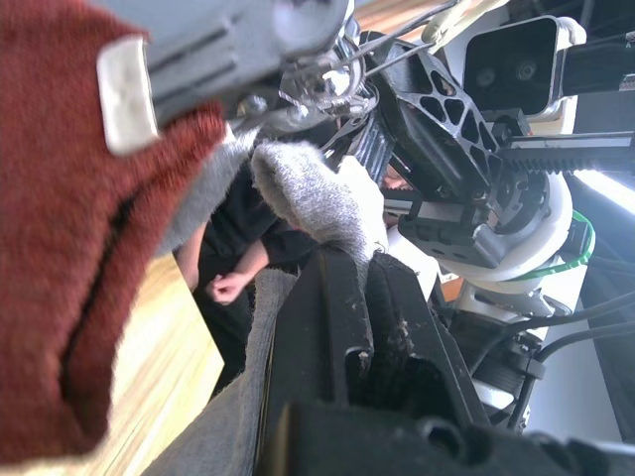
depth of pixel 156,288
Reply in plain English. It's about 470 mm away.
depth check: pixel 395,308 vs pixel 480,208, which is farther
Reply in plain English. Pixel 480,208, it's more distant.
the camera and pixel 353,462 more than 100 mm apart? no
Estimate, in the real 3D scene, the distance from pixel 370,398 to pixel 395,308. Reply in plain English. Just about 16 mm.
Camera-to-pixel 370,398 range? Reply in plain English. I'd say 66 mm.
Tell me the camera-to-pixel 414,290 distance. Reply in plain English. About 77 mm from the camera.
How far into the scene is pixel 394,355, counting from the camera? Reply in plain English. The camera is 64 mm from pixel 394,355.
